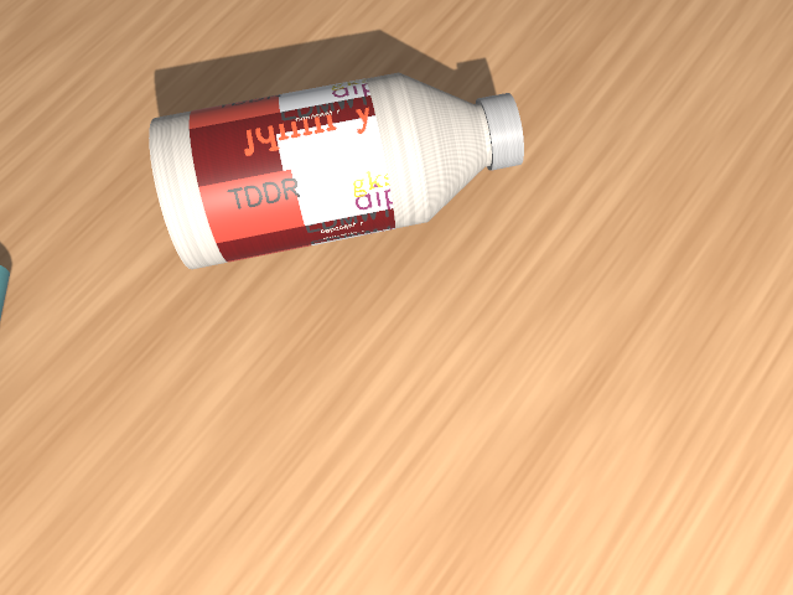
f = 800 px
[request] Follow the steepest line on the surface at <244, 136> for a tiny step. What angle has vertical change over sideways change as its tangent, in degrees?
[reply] Approx. 3°.
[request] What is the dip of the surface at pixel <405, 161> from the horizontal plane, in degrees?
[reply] Approx. 42°.
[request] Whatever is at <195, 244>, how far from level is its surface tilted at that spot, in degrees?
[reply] Approx. 75°.
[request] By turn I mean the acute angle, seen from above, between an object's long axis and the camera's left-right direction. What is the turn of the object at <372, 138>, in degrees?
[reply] Approx. 12°.
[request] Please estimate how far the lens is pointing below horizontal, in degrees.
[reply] Approx. 66°.
